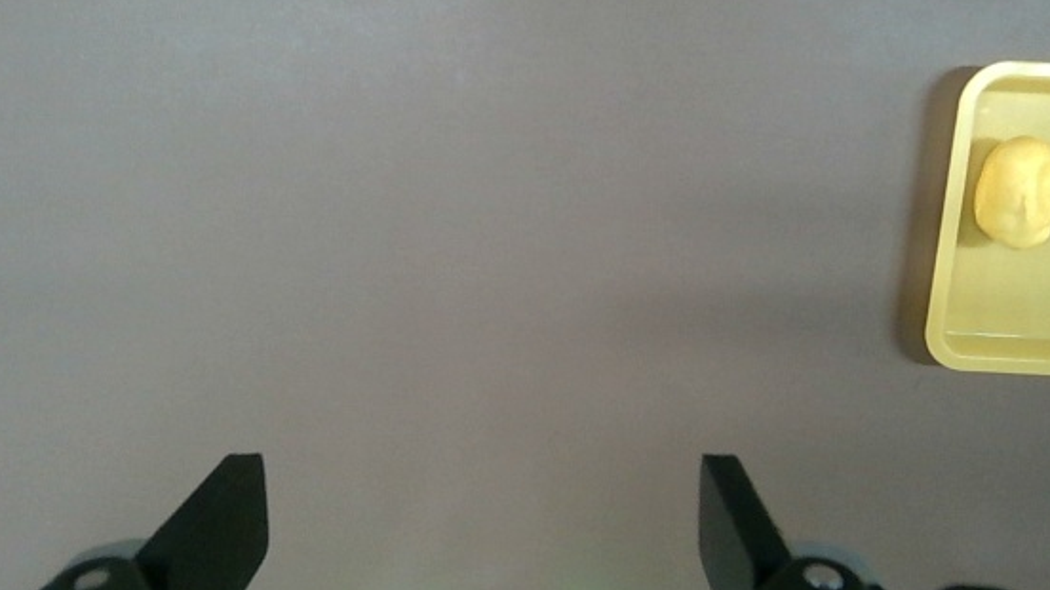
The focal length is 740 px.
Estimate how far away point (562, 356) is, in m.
0.656
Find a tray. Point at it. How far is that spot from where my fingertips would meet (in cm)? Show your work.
Where the fingertips would meet: pixel (484, 503), depth ≈ 16.4 cm
Tray: pixel (1047, 311), depth ≈ 62.8 cm
Forward = object depth − fingertip depth = 62.8 − 16.4 = 46.4 cm
Right of the fingertips ≈ 45.4 cm
Down from the fingertips ≈ 1.2 cm
Total distance = √(forward² + right² + down²) = √(46.4² + 45.4² + 1.2²) = 64.9 cm
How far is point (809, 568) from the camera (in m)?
0.107
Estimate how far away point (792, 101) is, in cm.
61.1
